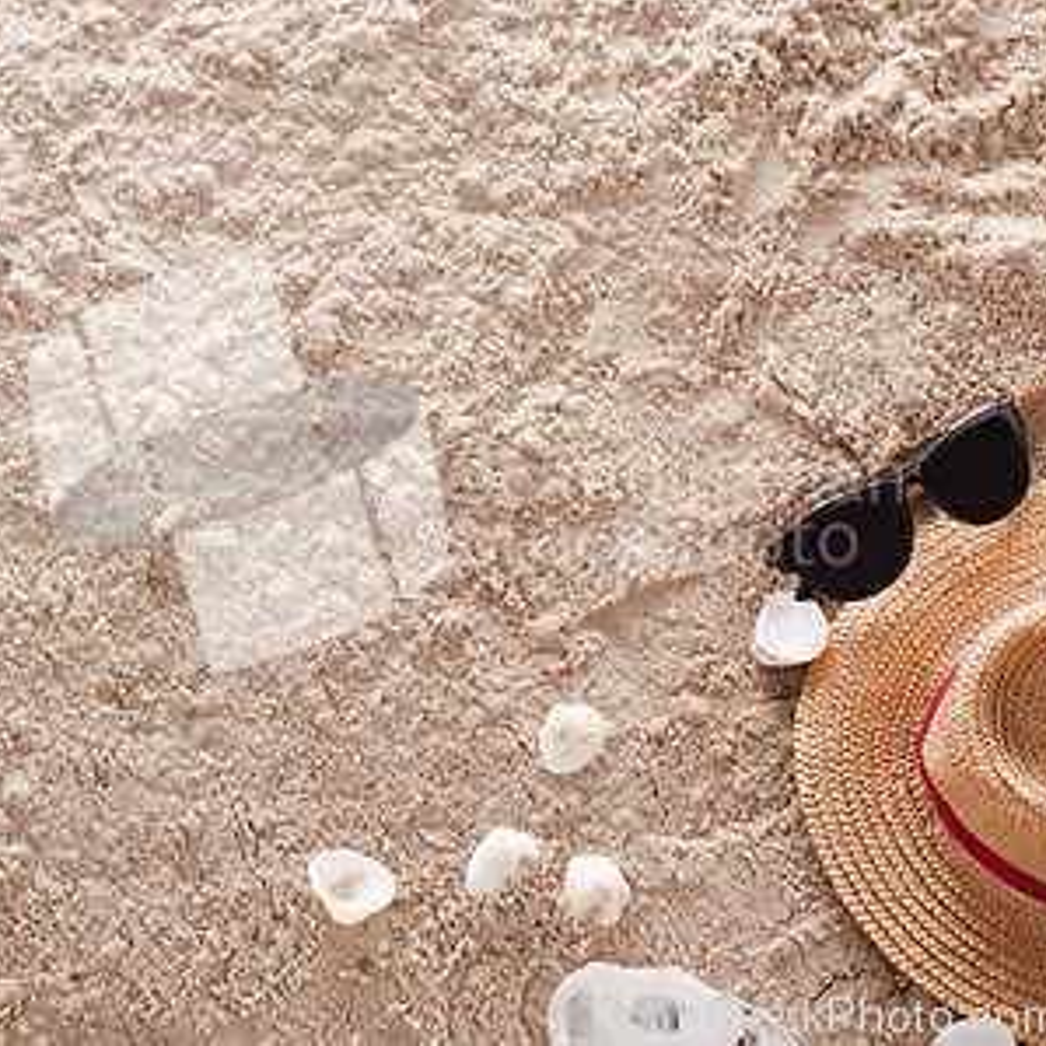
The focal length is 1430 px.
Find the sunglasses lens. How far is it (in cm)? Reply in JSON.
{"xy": [851, 543], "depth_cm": 73.0}
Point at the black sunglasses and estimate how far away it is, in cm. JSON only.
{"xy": [886, 519], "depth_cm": 72.8}
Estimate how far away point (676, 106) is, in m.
0.803
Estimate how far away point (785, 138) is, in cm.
80.1
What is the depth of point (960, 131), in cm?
79.2
